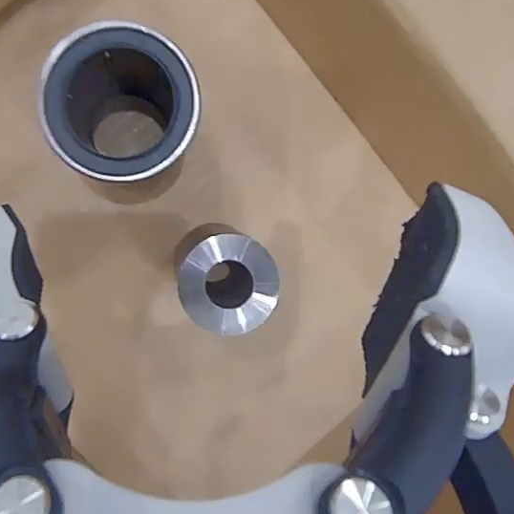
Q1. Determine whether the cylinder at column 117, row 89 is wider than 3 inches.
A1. no

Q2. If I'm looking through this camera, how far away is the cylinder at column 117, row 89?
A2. about 17.6 centimetres

